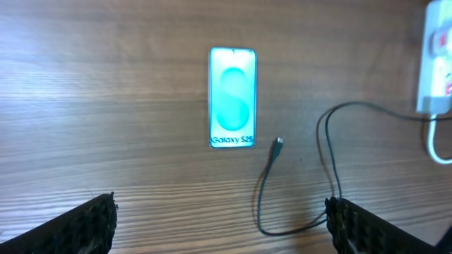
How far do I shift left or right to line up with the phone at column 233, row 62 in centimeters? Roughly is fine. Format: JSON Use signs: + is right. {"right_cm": 1}
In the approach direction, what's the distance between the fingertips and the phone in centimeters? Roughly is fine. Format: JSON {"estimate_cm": 27}
